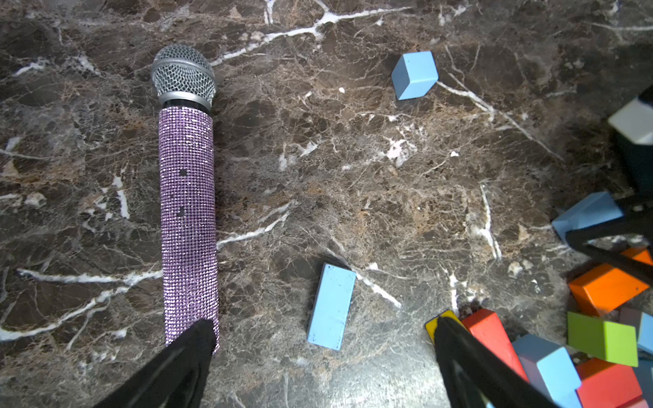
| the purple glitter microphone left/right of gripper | left |
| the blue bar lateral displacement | right by 0.9 cm |
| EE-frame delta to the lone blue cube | right by 9.1 cm, then up by 8.8 cm, then forward by 18.6 cm |
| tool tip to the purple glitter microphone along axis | 9.2 cm |
